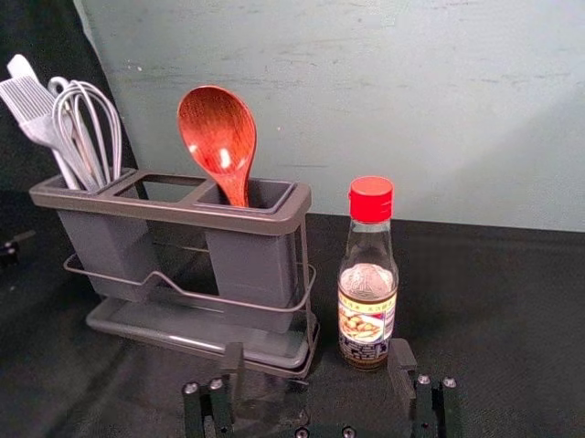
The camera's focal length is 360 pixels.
I'm trying to figure out if the wooden spoon at pixel (217,132) or point (43,297) is closer to the camera. Which?
[A] the wooden spoon at pixel (217,132) [B] point (43,297)
A
Is point (325,103) located more distant from the camera compared to the soy sauce bottle at pixel (369,297)?
[A] No [B] Yes
B
Please estimate how far the soy sauce bottle at pixel (369,297) lies from the wooden spoon at pixel (217,132).
[A] 7 inches [B] 4 inches
A
